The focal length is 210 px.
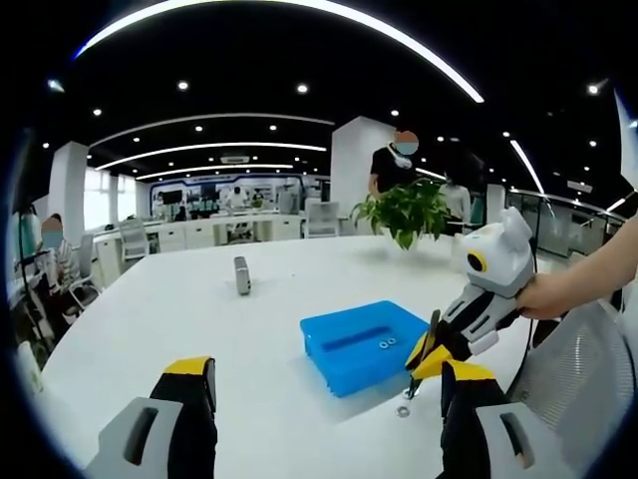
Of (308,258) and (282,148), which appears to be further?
(282,148)

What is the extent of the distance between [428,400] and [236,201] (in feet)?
17.674

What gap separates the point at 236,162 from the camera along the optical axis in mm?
4514

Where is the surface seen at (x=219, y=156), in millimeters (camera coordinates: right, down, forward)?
(-2885, -2700, 4394)

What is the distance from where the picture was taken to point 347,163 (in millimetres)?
3328

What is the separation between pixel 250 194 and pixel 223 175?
3.107 feet

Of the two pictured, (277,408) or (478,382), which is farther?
(277,408)

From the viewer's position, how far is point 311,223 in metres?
2.997

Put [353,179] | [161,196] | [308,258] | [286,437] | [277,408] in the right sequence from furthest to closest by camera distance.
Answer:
[161,196] → [353,179] → [308,258] → [277,408] → [286,437]

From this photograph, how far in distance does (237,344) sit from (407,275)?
0.536 m

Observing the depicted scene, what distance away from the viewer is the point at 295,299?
472mm

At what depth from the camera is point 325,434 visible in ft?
0.532

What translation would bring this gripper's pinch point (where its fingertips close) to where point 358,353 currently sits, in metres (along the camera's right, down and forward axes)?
(0.037, 0.081, 0.177)

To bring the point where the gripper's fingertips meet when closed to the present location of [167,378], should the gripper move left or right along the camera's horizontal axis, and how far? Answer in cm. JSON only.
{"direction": "left", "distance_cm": 7.5}

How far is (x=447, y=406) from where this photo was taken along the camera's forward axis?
0.215 feet

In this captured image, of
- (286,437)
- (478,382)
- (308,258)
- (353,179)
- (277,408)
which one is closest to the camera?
(478,382)

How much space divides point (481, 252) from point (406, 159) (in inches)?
65.72

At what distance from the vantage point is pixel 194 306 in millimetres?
397

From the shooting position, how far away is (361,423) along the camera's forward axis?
176 mm

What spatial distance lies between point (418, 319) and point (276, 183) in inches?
206.94

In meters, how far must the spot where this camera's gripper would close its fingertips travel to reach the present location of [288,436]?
0.136

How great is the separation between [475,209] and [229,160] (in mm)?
5296

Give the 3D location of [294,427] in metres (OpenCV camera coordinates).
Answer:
(-0.039, 0.176, 0.169)

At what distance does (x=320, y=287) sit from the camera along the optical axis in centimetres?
54.3

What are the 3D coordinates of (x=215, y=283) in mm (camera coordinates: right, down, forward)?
(-326, 66, 528)

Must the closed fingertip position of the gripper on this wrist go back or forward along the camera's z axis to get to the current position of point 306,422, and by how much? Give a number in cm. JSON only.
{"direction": "forward", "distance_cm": 6.1}
